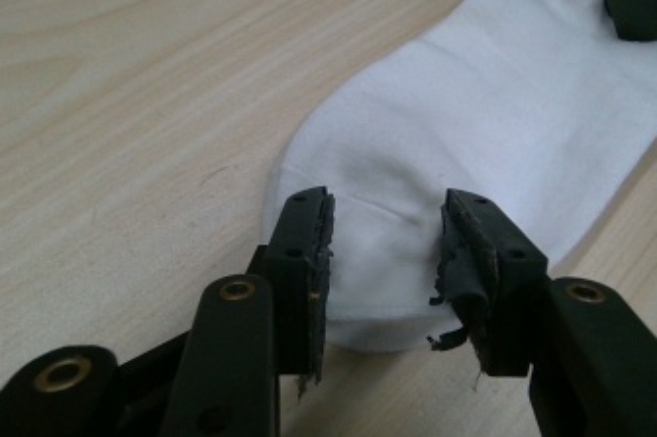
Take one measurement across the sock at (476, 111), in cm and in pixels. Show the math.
Real span: about 8.4 cm
Opposite edges: (420, 38), (576, 242)
Apparent span = sqrt((576 - 420)^2 + (242 - 38)^2) = 257 px
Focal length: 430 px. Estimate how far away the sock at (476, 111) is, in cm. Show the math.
Depth = focal length * real span / apparent span = 430 * 8.4 / 257 = 14.1 cm
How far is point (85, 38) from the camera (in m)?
0.137
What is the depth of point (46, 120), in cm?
12.2
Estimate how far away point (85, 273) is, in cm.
10.6
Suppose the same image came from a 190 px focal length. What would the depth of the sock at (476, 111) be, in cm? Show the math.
Depth = focal length * real span / apparent span = 190 * 8.4 / 257 = 6.2 cm
